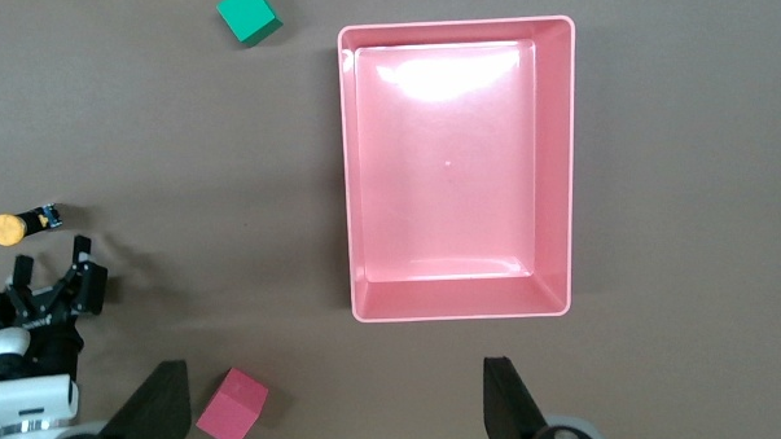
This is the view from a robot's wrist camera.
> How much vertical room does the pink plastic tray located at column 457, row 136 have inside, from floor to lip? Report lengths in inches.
3.2
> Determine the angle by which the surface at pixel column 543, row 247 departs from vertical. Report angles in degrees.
11
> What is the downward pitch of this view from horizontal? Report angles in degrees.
76
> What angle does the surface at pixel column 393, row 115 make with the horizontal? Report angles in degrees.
0
